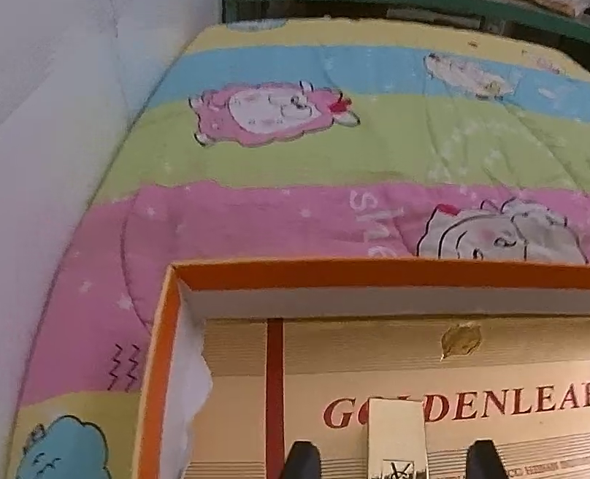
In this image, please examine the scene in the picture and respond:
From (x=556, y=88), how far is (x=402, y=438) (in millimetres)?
434

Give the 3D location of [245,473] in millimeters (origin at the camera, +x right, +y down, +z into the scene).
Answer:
(-18, 72, 128)

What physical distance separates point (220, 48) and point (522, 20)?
61.9 cm

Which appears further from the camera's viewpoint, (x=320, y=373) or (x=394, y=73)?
(x=394, y=73)

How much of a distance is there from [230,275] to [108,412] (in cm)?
7.0

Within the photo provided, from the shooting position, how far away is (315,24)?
504 millimetres

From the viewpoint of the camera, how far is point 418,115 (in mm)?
315

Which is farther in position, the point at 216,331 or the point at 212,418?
the point at 216,331

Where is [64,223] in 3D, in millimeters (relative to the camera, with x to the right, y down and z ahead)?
(-134, -16, 235)

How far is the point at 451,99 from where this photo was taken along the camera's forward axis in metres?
0.34

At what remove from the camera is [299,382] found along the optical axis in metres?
0.15

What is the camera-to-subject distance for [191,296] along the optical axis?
0.17 metres

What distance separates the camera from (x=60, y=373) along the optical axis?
165mm

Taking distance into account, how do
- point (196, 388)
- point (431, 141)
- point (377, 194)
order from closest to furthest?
point (196, 388) → point (377, 194) → point (431, 141)

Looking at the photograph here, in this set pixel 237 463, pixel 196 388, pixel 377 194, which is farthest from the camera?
pixel 377 194

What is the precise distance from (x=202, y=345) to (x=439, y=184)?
161mm

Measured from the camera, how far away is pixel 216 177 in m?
0.26

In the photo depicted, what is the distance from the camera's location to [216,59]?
0.42m

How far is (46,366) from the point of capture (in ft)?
0.56

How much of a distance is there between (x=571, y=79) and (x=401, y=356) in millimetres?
461

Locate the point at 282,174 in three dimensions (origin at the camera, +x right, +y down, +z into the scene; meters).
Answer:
(-0.008, -0.038, 0.257)

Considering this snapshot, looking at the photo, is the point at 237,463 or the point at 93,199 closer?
the point at 237,463

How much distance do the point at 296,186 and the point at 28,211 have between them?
5.70 inches
